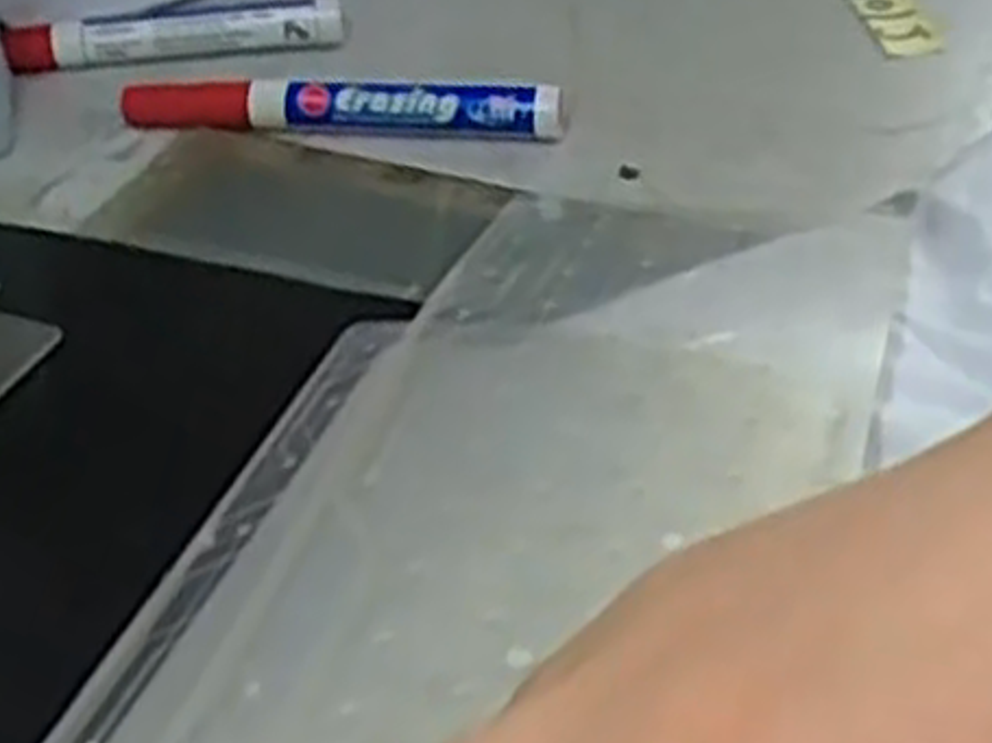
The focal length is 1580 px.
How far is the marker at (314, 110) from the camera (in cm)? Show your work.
Edges: (121, 98), (565, 115)
Physical span parallel to the image plane ~ 13.6 cm
Span in the image = sqrt((565 - 121)**2 + (115 - 98)**2) = 444 px
Distance from the camera = focal length * physical span / span in the image = 1580 * 13.6 / 444 = 48.4 cm
